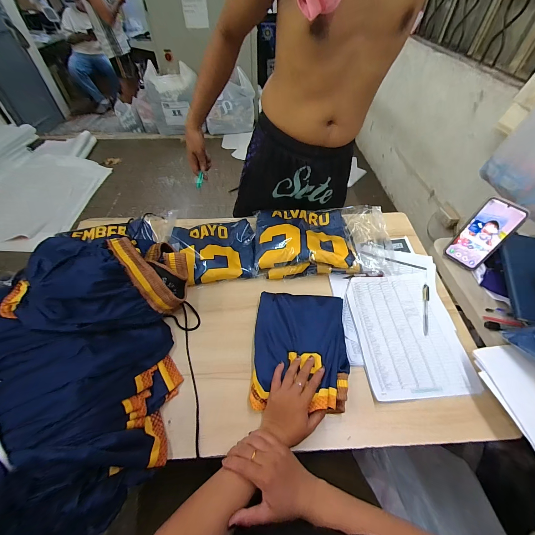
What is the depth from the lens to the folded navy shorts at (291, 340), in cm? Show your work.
Opposite edges: (311, 295), (311, 411)
Real span parallel to the image plane ≈ 24.0 cm
Span in the image = 411 - 295 = 116 px
Focal length ≈ 250 px
Depth = focal length · real span / span in the image = 250 · 24.0 / 116 = 51.7 cm
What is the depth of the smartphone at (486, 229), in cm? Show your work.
Opposite edges: (513, 203), (456, 263)
Real span parallel to the image plane ≈ 19.0 cm
Span in the image = √((513 - 456)² + (263 - 203)²) = 83 px
Depth = focal length · real span / span in the image = 250 · 19.0 / 83 = 57.2 cm
